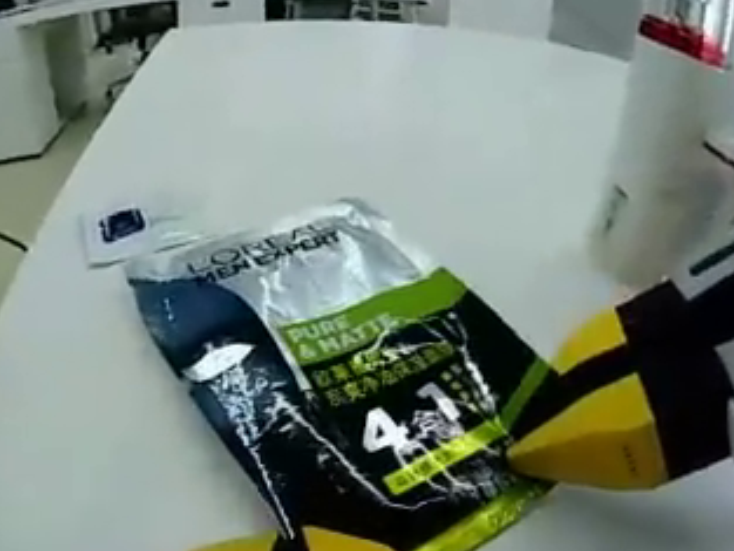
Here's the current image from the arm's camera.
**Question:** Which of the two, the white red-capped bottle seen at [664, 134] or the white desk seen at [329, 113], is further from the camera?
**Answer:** The white desk

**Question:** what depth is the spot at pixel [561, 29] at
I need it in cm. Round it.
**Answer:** 292 centimeters

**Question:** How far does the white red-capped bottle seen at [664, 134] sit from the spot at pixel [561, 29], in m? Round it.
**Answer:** 3.40 meters

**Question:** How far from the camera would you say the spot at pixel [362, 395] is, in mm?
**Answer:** 143 millimeters

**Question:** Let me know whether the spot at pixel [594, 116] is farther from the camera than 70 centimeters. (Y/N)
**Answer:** N

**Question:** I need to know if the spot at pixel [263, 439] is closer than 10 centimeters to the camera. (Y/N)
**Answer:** N

